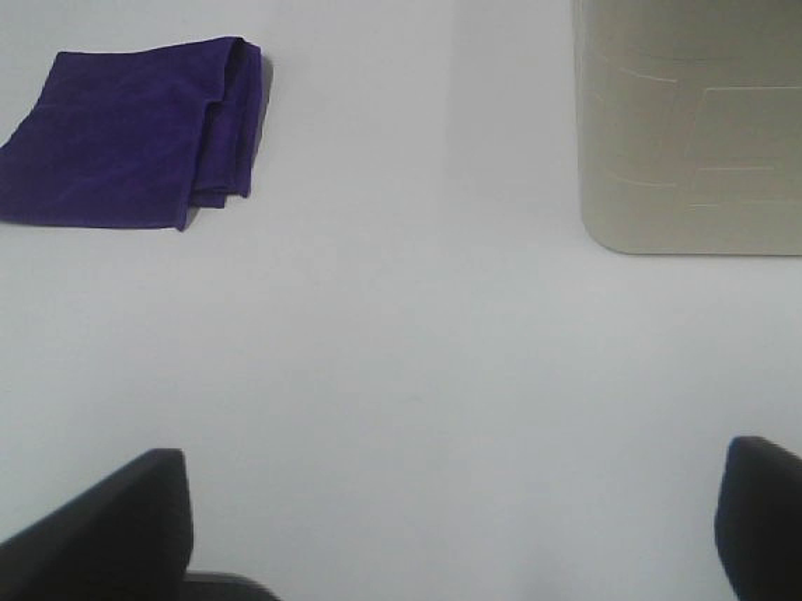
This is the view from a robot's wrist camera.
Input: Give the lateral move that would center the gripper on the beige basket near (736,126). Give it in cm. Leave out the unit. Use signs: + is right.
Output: +13.9
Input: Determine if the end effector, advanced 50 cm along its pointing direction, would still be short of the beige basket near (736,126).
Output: no
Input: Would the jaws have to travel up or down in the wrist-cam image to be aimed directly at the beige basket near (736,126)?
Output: up
